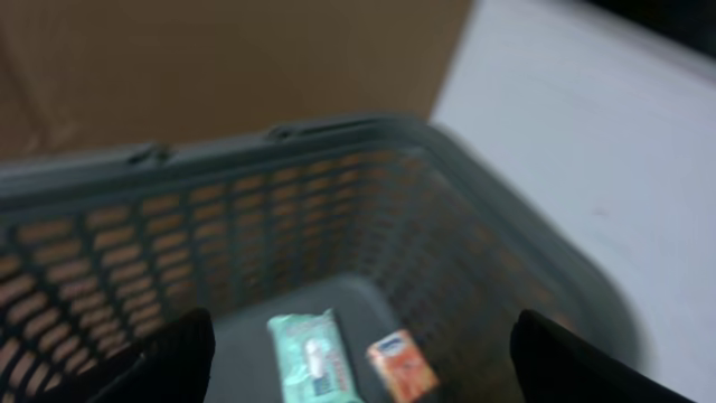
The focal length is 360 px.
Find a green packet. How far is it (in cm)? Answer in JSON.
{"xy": [317, 380], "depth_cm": 39.8}
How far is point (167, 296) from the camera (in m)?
0.356
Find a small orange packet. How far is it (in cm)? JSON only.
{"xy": [396, 358], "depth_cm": 42.3}
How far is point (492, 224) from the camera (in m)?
0.327
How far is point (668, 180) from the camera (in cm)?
45.2
